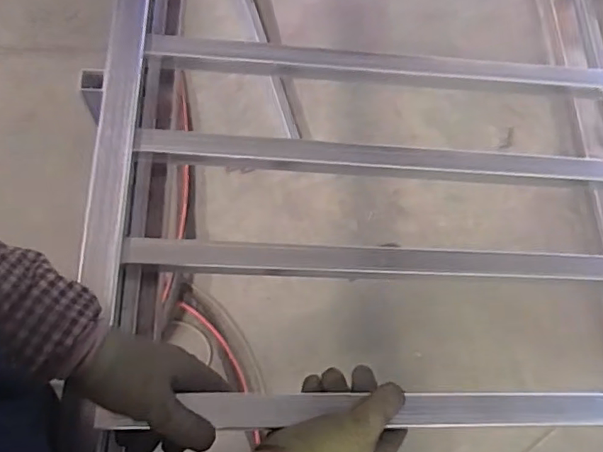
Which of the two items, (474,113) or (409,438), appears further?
(474,113)

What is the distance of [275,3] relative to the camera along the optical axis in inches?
75.56

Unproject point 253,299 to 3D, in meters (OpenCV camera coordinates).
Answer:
(-0.129, 0.196, 1.477)

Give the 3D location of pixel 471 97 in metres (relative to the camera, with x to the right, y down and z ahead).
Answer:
(0.519, -0.394, 1.743)

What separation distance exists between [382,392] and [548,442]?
3.812ft

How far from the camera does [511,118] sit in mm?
1728

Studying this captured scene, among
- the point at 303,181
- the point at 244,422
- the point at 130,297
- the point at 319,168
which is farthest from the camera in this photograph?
the point at 303,181

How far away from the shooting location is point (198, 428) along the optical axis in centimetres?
46.3

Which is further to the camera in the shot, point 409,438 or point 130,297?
point 409,438

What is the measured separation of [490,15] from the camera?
194.6 centimetres

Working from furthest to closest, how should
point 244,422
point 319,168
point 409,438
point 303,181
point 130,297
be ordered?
point 303,181
point 409,438
point 319,168
point 130,297
point 244,422

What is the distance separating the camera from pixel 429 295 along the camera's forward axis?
1.486 m

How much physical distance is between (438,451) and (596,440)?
1.336 feet

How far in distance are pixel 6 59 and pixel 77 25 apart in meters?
0.242

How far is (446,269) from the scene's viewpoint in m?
0.643

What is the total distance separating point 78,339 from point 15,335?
0.154ft

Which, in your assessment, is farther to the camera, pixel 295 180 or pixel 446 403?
pixel 295 180

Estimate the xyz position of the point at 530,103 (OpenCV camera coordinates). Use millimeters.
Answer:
(670, -361, 1684)

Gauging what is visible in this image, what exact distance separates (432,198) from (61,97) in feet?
3.692

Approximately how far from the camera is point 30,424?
1.278 ft

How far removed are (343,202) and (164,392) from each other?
1.289 m

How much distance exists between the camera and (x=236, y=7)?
1846mm

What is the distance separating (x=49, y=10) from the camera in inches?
68.70
